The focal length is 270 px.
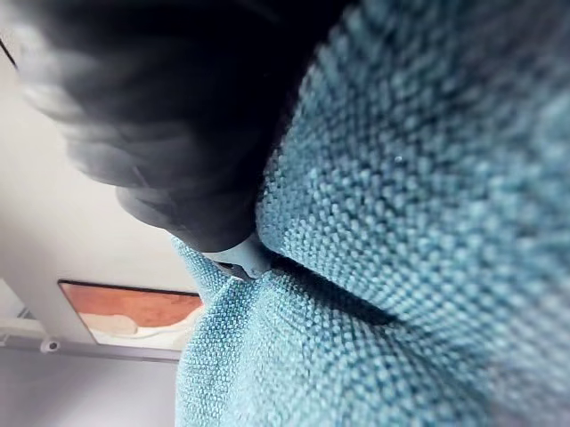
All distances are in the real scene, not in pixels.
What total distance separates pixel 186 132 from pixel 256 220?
31mm

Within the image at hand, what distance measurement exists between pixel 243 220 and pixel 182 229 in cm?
1.6

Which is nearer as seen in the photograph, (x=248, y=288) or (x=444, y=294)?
(x=444, y=294)

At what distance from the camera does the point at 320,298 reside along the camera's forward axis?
7.5 centimetres

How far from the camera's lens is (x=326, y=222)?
61 mm

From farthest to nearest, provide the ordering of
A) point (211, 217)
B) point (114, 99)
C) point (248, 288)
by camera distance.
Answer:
point (248, 288) → point (211, 217) → point (114, 99)

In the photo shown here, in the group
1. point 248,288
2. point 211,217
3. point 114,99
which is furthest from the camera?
point 248,288

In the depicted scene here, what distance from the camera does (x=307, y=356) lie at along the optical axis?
68 mm

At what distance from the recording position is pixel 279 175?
66 mm

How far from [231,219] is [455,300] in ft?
0.175

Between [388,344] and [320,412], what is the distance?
22 millimetres

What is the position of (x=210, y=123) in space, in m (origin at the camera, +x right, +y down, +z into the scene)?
(-0.013, -0.020, 0.053)

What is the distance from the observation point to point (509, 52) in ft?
0.127

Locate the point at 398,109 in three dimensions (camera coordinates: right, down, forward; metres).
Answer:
(0.022, -0.020, 0.048)

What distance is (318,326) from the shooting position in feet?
0.230

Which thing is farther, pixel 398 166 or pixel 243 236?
pixel 243 236

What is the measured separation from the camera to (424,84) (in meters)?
0.045

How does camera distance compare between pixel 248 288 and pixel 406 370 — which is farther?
pixel 248 288

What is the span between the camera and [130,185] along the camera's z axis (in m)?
0.060

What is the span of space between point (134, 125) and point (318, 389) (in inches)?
2.72

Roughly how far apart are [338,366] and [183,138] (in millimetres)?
61

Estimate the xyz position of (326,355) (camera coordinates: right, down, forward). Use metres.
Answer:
(0.012, 0.032, 0.066)

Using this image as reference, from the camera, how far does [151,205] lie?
0.214 feet
